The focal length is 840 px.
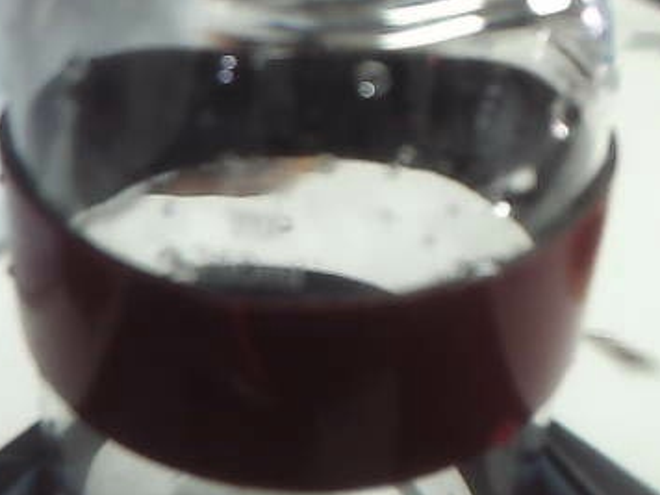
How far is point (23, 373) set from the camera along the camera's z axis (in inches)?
8.09

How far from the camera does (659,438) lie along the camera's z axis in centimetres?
18.9

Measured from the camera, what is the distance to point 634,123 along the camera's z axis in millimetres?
303

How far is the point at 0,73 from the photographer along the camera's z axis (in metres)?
0.246

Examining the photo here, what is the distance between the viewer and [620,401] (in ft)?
0.649

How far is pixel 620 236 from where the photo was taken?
0.248 meters

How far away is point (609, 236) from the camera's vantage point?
0.815ft
